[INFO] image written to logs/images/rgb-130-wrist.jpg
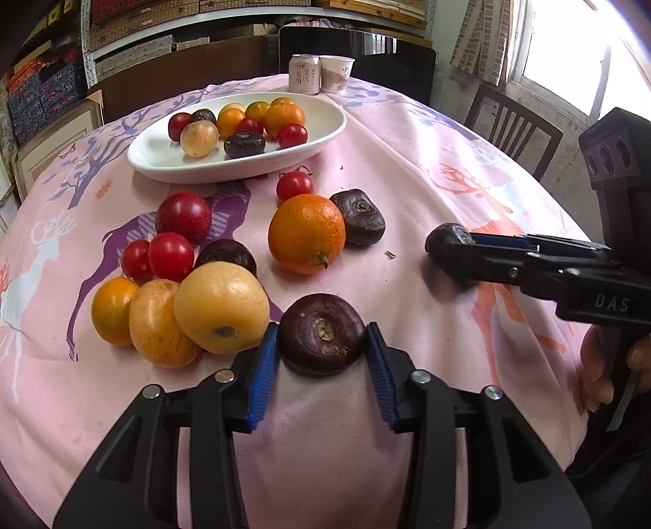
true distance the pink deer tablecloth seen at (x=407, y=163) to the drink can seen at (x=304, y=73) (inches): 13.1
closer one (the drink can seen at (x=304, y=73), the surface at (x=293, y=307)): surface at (x=293, y=307)
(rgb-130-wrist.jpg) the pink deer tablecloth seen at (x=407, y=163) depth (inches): 9.1
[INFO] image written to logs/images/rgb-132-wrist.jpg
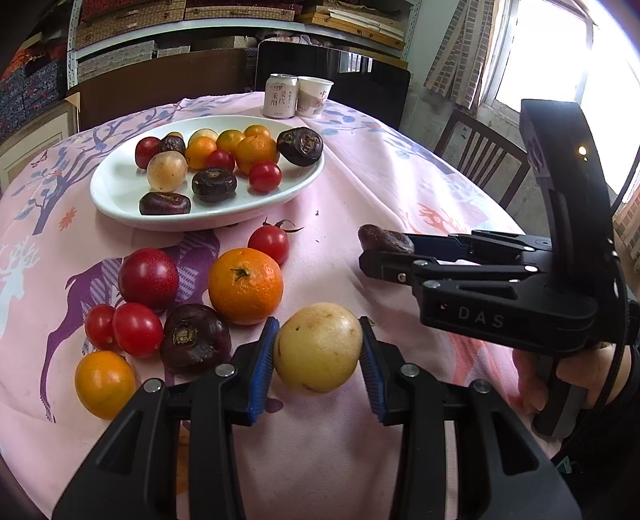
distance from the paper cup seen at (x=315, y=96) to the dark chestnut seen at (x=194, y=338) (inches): 18.7
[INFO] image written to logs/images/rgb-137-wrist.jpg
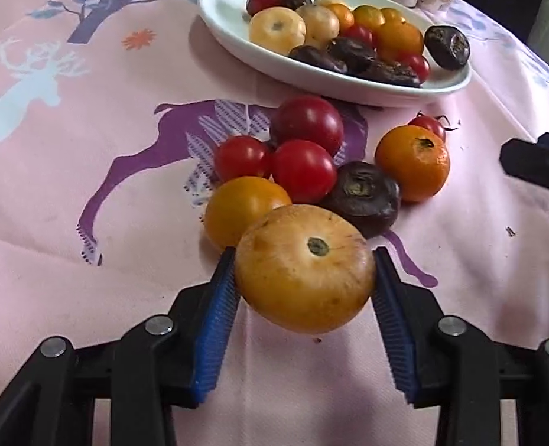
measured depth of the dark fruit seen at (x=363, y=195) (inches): 6.9
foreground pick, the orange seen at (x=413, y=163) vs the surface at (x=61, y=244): surface at (x=61, y=244)
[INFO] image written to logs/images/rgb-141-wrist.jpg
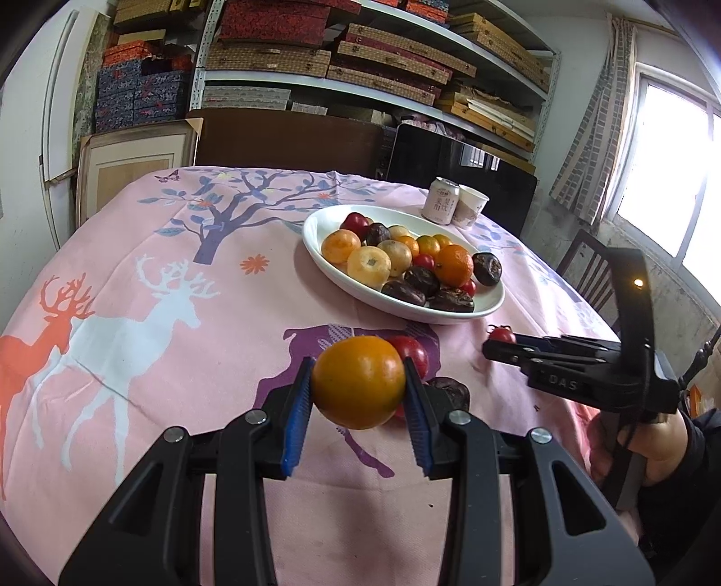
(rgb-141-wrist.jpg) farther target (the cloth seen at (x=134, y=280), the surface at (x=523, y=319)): surface at (x=523, y=319)
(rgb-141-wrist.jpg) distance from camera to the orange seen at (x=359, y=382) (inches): 3.8
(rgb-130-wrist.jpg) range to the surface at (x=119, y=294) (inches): 3.9
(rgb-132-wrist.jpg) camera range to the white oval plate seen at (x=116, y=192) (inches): 7.1
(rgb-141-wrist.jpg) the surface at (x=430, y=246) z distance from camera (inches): 13.4
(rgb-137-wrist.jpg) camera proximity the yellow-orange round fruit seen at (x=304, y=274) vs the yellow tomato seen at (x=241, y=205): yellow-orange round fruit
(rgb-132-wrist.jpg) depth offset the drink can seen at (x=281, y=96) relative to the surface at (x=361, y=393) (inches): 10.3
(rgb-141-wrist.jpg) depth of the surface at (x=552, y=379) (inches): 5.5
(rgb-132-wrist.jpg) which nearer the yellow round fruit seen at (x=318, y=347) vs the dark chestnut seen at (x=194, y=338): yellow round fruit
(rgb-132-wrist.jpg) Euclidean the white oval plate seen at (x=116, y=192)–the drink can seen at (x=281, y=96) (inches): 13.6
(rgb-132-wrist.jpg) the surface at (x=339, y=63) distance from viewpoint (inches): 80.7
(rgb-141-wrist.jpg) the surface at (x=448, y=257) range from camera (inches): 10.8
